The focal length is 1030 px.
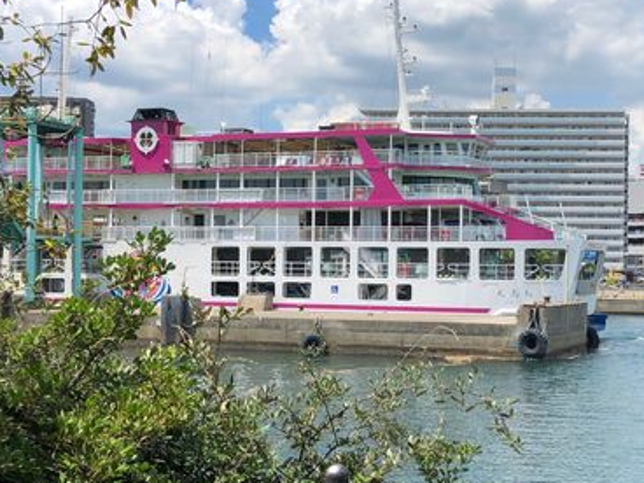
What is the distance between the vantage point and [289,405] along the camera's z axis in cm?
512

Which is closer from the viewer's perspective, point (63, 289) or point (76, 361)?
point (76, 361)

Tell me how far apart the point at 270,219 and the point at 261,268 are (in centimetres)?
205

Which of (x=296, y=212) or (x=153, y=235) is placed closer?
(x=153, y=235)

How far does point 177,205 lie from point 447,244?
38.7 feet

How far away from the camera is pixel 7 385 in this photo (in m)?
3.97

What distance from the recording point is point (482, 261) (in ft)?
125

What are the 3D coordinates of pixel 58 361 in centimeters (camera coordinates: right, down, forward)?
(-113, 52, 452)

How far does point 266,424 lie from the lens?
531 cm

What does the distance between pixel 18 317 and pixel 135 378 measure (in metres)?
0.66

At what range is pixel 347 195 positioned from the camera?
40684 mm

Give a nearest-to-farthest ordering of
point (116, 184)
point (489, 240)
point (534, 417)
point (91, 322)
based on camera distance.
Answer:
point (91, 322), point (534, 417), point (489, 240), point (116, 184)

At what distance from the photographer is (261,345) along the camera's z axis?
3743 cm

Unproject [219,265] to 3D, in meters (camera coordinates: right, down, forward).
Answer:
(-4.23, 1.00, 43.29)

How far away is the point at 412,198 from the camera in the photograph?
39026 mm

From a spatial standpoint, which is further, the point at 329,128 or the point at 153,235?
the point at 329,128

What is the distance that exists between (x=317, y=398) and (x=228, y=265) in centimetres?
3810

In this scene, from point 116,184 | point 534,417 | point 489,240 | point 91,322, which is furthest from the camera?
point 116,184

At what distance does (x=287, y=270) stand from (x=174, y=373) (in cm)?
3712

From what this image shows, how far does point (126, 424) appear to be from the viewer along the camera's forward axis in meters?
4.01

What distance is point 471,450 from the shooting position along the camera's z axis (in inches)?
206

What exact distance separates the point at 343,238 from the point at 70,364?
118 feet

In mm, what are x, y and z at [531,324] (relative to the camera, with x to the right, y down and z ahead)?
(7008, 2787, 33884)
